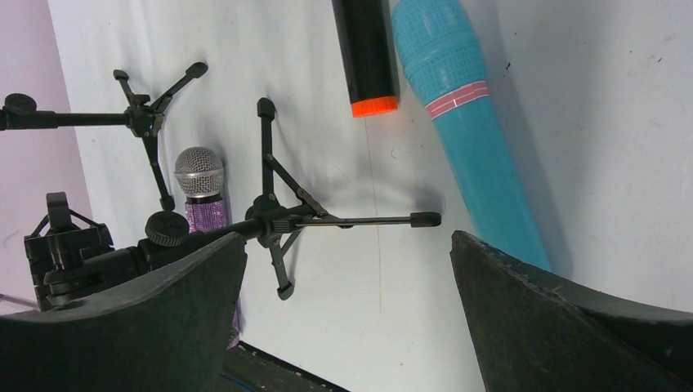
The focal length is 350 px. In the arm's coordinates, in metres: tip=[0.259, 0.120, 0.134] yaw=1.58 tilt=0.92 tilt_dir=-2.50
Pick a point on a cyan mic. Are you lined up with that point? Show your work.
Cyan mic: at (479, 147)
Going straight down, the gripper lands at: (455, 197)
Error right in the image: about 0.024 m
Error up in the image: about 0.036 m
Image right, in the arm's axes = (cos(yaw), sin(yaw)) = (cos(1.58), sin(1.58)) = (-0.009, 1.000)
Image up, in the arm's axes = (-sin(yaw), cos(yaw)) = (-1.000, -0.009)
Move = error right * image right + error up * image up = 0.024 * (-0.009, 1.000) + 0.036 * (-1.000, -0.009) = (-0.036, 0.024) m
Goal = tip + move = (0.259, 0.120) + (-0.036, 0.024) = (0.223, 0.144) m
Distance to move = sqrt((-0.036)^2 + 0.024^2) = 0.043 m
Lined up (within 0.02 m)? 0.043 >= 0.02, so no
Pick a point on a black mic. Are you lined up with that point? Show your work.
Black mic: at (364, 49)
Going straight down, the gripper lands at: (455, 197)
Error right in the image: about -0.054 m
Error up in the image: about 0.099 m
Image right, in the arm's axes = (cos(yaw), sin(yaw)) = (cos(1.58), sin(1.58)) = (-0.009, 1.000)
Image up, in the arm's axes = (-sin(yaw), cos(yaw)) = (-1.000, -0.009)
Move = error right * image right + error up * image up = -0.054 * (-0.009, 1.000) + 0.099 * (-1.000, -0.009) = (-0.099, -0.055) m
Goal = tip + move = (0.259, 0.120) + (-0.099, -0.055) = (0.160, 0.065) m
Distance to move = sqrt((-0.099)^2 + (-0.055)^2) = 0.113 m
Lined up (within 0.02 m)? 0.113 >= 0.02, so no
